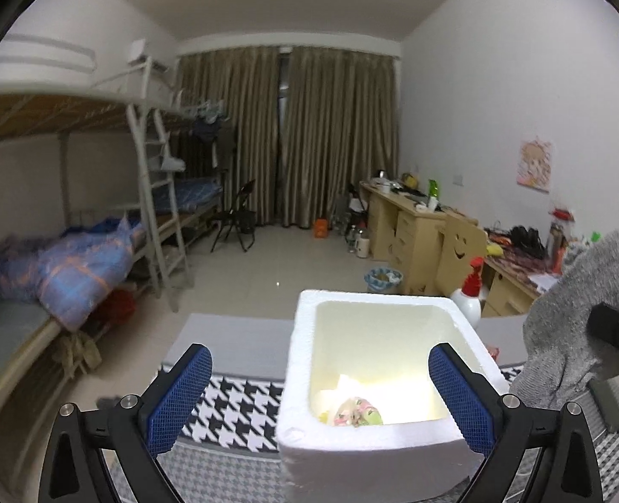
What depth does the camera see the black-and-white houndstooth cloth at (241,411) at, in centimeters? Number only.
28.4
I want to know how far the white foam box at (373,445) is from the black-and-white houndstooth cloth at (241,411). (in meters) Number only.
0.235
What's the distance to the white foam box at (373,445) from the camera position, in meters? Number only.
0.111
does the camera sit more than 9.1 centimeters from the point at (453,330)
Yes.
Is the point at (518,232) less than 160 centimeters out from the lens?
Yes.
